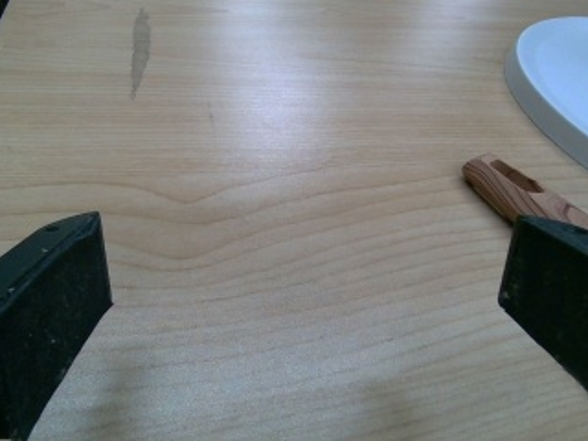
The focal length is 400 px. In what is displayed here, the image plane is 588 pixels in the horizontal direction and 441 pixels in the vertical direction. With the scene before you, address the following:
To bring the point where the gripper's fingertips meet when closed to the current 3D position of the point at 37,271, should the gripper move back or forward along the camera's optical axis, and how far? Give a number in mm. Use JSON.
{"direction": "back", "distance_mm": 51}

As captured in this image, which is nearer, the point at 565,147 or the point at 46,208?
the point at 46,208

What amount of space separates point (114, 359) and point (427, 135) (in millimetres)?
167

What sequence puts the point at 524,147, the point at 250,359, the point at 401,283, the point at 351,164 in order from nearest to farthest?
the point at 250,359, the point at 401,283, the point at 351,164, the point at 524,147

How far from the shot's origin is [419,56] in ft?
0.819

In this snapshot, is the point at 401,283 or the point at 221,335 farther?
the point at 401,283

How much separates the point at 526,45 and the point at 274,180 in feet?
0.665

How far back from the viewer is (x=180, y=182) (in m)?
0.153

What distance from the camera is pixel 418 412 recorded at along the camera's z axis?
113 millimetres

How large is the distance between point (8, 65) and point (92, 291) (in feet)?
0.547

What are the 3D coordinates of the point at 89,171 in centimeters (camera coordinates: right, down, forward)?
(-7.9, -1.9, 14.8)

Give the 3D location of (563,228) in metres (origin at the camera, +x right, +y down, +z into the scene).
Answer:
(0.055, 0.002, 0.085)

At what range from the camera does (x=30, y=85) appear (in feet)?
0.572

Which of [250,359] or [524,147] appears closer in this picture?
[250,359]

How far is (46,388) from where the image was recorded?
6.5 centimetres

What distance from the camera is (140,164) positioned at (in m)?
0.155

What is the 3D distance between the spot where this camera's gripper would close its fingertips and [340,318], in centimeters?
3.6

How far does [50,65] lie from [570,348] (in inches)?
8.91

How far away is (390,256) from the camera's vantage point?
0.147m

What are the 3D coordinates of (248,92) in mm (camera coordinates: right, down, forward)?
(-23, -63, 197)

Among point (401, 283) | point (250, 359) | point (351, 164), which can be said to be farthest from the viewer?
point (351, 164)

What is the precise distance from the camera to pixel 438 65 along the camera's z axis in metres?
0.246

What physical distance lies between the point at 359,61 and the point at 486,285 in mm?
148

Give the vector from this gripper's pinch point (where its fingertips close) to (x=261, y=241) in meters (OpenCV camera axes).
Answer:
(-0.013, 0.006, 0.030)

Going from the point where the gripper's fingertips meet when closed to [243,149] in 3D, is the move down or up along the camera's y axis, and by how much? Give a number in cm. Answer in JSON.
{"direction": "up", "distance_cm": 3.2}

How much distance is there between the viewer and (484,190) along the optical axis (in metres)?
0.172

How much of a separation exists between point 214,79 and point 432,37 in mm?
156
